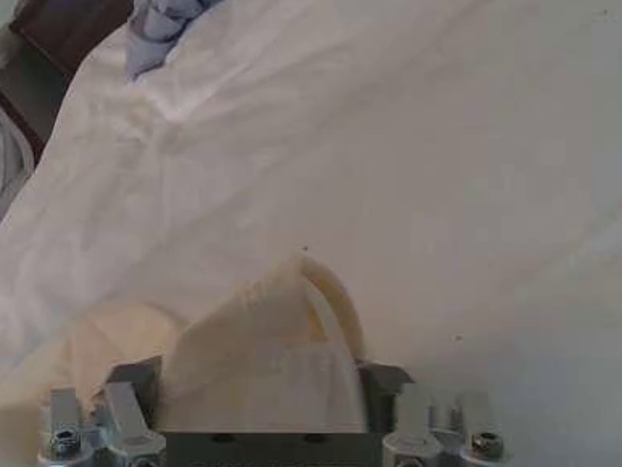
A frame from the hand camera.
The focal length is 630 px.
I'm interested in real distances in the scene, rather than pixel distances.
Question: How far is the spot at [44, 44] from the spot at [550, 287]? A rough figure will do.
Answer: 121 in

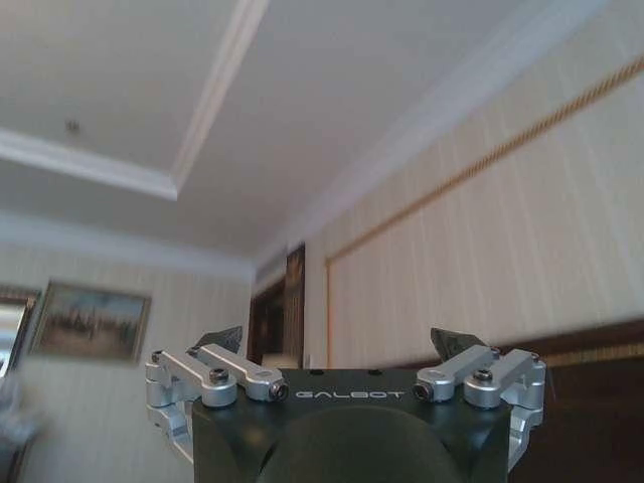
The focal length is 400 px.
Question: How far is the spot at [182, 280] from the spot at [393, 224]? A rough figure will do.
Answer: 94 in

